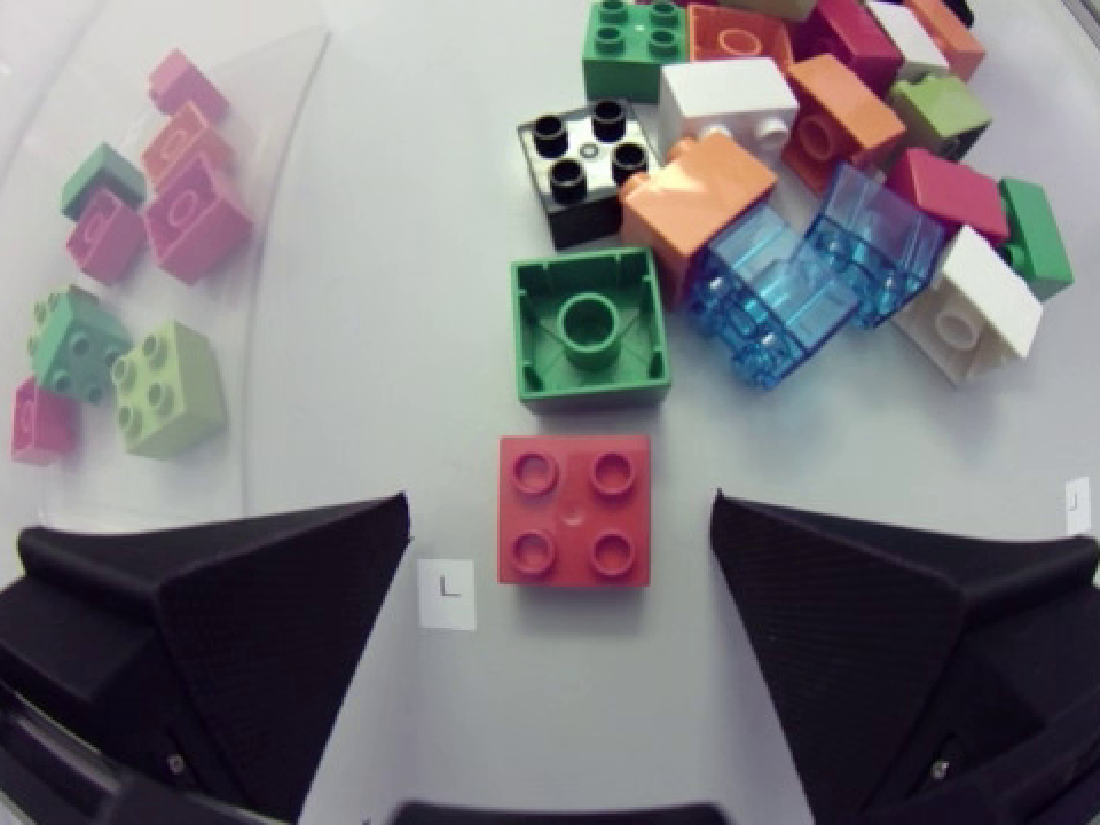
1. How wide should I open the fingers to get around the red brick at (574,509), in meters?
It measures about 0.031m.
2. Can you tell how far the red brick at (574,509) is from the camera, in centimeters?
Close to 10.3cm.
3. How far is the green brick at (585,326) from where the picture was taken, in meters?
Approximately 0.117m.
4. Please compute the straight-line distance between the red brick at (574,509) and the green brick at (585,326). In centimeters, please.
Estimated: 4.1cm.
